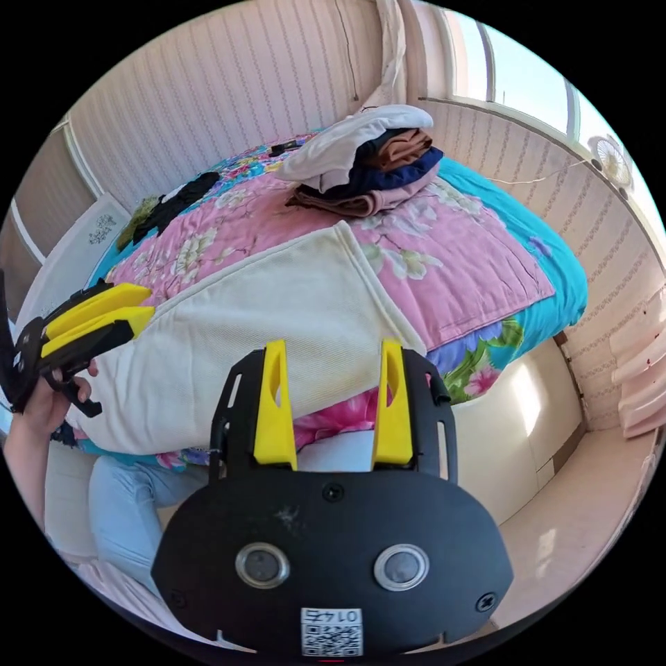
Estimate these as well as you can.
how far away is point column 288, row 282 from the camera in this shot
[cm] Return JSON. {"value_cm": 35.6}
Please report the distance between the lens and point column 387, row 278. [cm] Return JSON. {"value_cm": 36.7}
What's the depth to point column 340, row 238, in cm? Return JSON. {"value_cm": 36.0}
How far would I have to move to get from point column 300, row 357 to point column 340, row 238 in a straight line, in cm? Return JSON. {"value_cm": 24.7}
distance camera point column 354, row 216
[cm] Return JSON. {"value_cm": 47.2}
Judging from the image, how far is point column 218, row 223 from point column 387, row 278, in cm? Return JSON. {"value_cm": 68.7}
Depth ordering question: point column 226, row 194 in front of point column 300, row 357 relative to the camera? Return JSON. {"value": false}
what is distance of point column 218, row 223 to the camera
[cm] Return JSON. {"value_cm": 59.8}
